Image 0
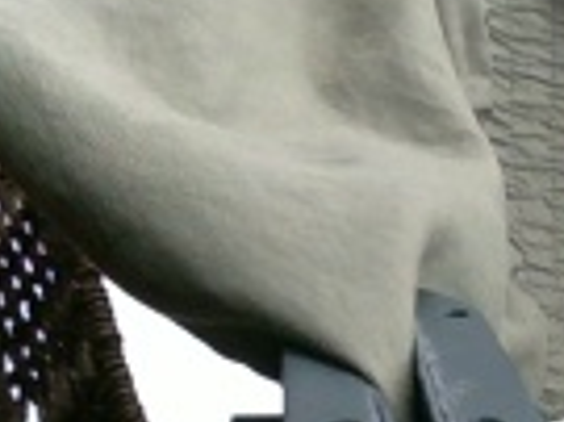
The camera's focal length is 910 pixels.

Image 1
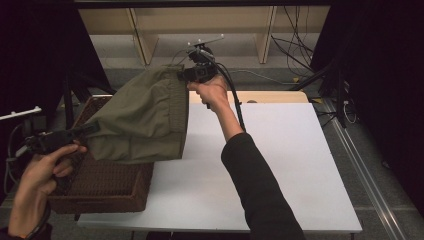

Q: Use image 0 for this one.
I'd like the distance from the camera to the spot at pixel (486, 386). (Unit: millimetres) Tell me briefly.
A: Somewhere near 88 millimetres.
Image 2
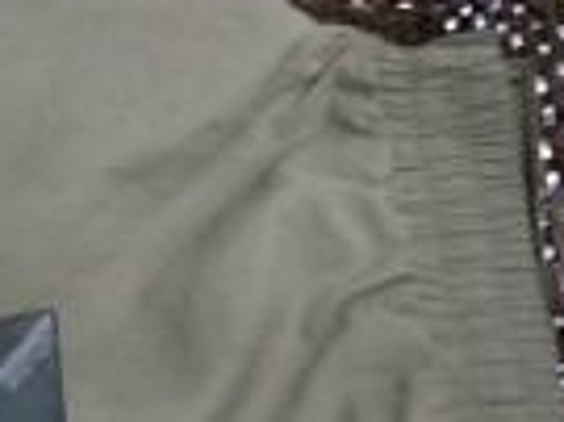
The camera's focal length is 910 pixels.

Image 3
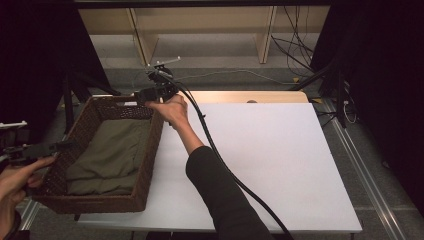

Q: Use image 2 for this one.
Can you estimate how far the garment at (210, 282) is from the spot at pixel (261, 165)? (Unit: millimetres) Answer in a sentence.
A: I'd say 62 millimetres.
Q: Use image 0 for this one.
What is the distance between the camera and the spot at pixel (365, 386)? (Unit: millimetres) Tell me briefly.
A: About 91 millimetres from the camera.
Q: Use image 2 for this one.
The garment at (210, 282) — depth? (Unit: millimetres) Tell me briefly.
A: Roughly 283 millimetres from the viewpoint.
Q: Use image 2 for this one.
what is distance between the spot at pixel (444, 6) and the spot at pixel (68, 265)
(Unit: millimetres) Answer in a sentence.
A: I get 224 millimetres.
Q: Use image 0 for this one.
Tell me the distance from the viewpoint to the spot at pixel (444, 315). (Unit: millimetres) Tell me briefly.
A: Maybe 113 millimetres.
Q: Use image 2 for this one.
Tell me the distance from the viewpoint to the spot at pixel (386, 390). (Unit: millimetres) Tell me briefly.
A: 287 millimetres from the camera.
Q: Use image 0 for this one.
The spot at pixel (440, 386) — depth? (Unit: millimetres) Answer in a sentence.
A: The spot at pixel (440, 386) sits about 89 millimetres away.
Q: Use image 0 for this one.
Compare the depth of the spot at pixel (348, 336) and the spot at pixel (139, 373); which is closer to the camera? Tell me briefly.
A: The spot at pixel (348, 336), I think.
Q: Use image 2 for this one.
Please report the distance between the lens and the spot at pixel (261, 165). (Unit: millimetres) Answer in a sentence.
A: The spot at pixel (261, 165) sits about 329 millimetres away.
